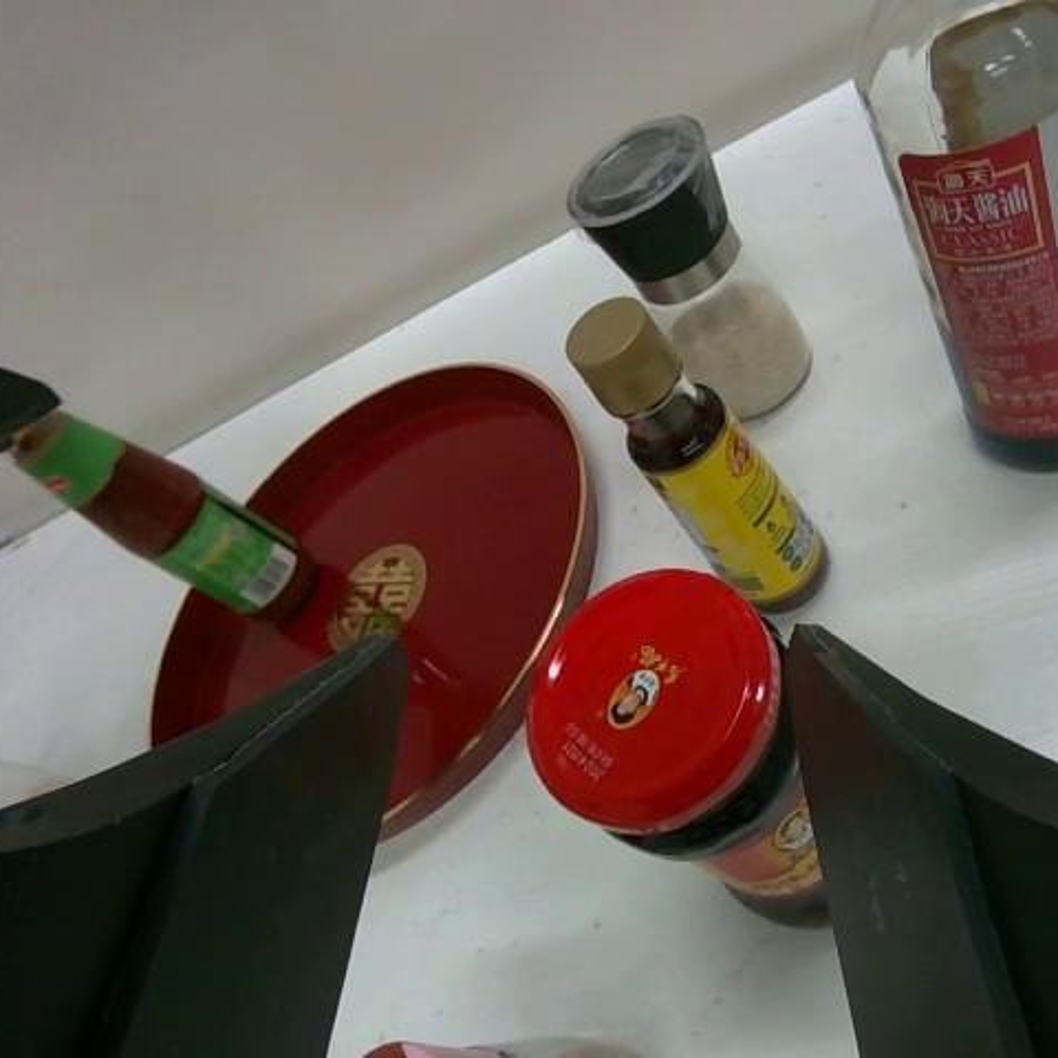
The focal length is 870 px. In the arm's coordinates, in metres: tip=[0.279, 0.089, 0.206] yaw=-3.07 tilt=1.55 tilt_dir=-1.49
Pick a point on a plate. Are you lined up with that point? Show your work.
Plate: pixel (439, 505)
Where the gripper would land if lowered vertically: (732, 767)
Gap right in the image ≈ -0.214 m
Gap up in the image ≈ 0.254 m
Image right, in the arm's axes = (cos(yaw), sin(yaw)) = (cos(-3.07), sin(-3.07)) = (-0.997, -0.072)
Image up, in the arm's axes = (-sin(yaw), cos(yaw)) = (0.072, -0.997)
Move = gap right × image right + gap up × image up = -0.214 × (-0.997, -0.072) + 0.254 × (0.072, -0.997) = (0.232, -0.238) m
Target = tip + move = (0.279, 0.089) + (0.232, -0.238) = (0.511, -0.149) m
Distance to move = √(0.232² + (-0.238)²) = 0.332 m
Lined up (within 0.02 m)? 0.332 ≥ 0.02, so no
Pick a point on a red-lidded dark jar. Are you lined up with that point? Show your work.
Red-lidded dark jar: pixel (660, 737)
Where the gripper would land if lowered vertically: (732, 767)
Gap right in the image ≈ -0.015 m
Gap up in the image ≈ 0.009 m
Image right, in the arm's axes = (cos(yaw), sin(yaw)) = (cos(-3.07), sin(-3.07)) = (-0.997, -0.072)
Image up, in the arm's axes = (-sin(yaw), cos(yaw)) = (0.072, -0.997)
Move = gap right × image right + gap up × image up = -0.015 × (-0.997, -0.072) + 0.009 × (0.072, -0.997) = (0.016, -0.008) m
Target = tip + move = (0.279, 0.089) + (0.016, -0.008) = (0.295, 0.081) m
Distance to move = √(0.016² + (-0.008)²) = 0.018 m
Lined up (within 0.02 m)? 0.018 < 0.02, so yes
